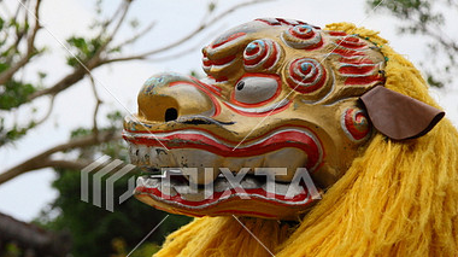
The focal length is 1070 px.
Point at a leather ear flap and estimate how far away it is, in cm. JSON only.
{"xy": [399, 114], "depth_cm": 185.0}
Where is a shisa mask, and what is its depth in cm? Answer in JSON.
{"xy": [260, 121], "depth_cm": 188.8}
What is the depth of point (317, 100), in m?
1.903
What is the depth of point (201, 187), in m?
1.885
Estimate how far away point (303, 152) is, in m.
1.889
